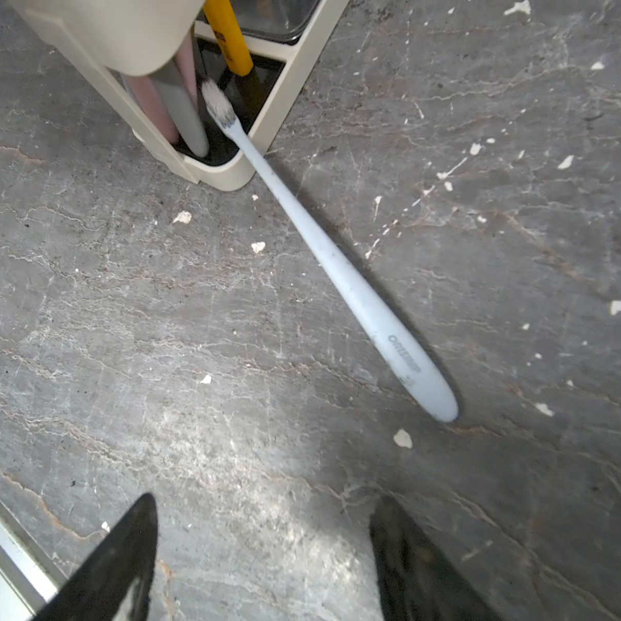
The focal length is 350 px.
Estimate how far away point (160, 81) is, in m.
0.155
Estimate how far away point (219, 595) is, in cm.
16.2
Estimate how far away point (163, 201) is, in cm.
21.1
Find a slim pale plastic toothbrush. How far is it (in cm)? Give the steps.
Position in the image: (400, 350)
Endpoints: (203, 82), (452, 419)
Size in pixels = √((452 - 203)² + (419 - 82)²) = 419 px
Actual size ≈ 19.0 cm
Depth = focal length × actual size / size in pixels = 350 × 19.0 / 419 = 15.9 cm
